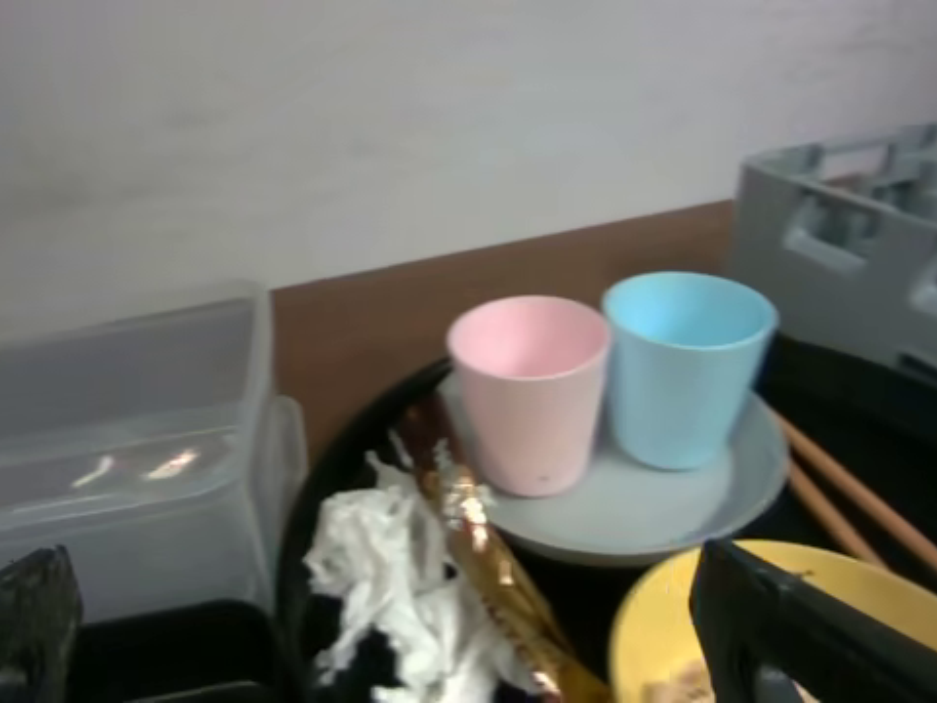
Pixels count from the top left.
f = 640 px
Considering only horizontal position, should the shallow black tray seen at (924, 446) be moved right or left to be centred in the frame?
Options: right | left
Answer:
left
Would the gripper's fingertips stop short of the shallow black tray seen at (924, 446) on a forward move of 8.2 centimetres?
Options: Yes | No
Answer:
Yes
Determine which of the brown-gold wrapper seen at (520, 612) and the pale grey plate seen at (637, 510) is closer to the gripper's fingertips and name it.
Options: the pale grey plate | the brown-gold wrapper
Answer:
the brown-gold wrapper
In the wrist camera image, does the white tissue seen at (377, 557) need to be moved right or left to be at the shallow black tray seen at (924, 446)?
Options: left | right
Answer:
right
To be placed on the brown-gold wrapper seen at (520, 612), does the shallow black tray seen at (924, 446) have to go down or up in the frame?
Options: up | down
Answer:
down
Advancing 6 centimetres: do the gripper fingertips pass the white tissue seen at (377, 557)?
Options: No | Yes
Answer:
No
